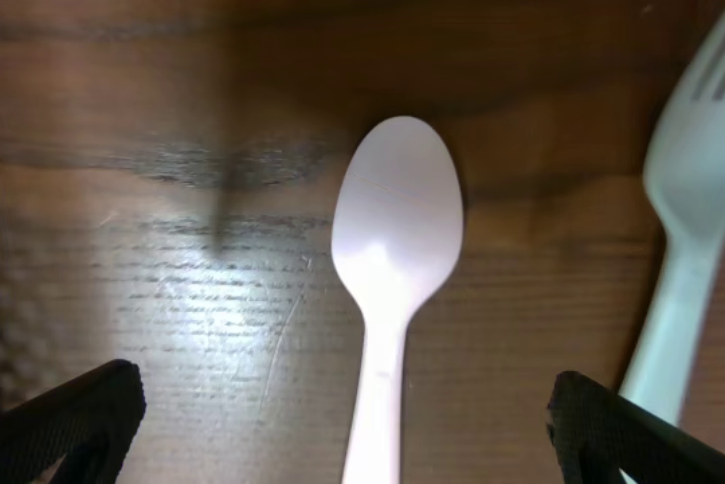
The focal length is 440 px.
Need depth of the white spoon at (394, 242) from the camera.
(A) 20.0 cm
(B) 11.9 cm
(B) 11.9 cm
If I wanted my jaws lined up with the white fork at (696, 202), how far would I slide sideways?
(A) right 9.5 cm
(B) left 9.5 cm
(A) right 9.5 cm
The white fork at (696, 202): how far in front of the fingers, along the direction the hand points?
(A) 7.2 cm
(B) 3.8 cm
(B) 3.8 cm
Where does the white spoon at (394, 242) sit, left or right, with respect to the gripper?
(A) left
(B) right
(B) right
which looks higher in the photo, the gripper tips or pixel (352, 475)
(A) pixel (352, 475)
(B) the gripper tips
(B) the gripper tips
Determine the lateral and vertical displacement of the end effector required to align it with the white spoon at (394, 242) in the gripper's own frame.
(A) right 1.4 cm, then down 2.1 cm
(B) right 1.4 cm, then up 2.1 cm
(B) right 1.4 cm, then up 2.1 cm
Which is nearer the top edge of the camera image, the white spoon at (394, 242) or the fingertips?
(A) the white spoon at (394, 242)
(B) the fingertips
(A) the white spoon at (394, 242)
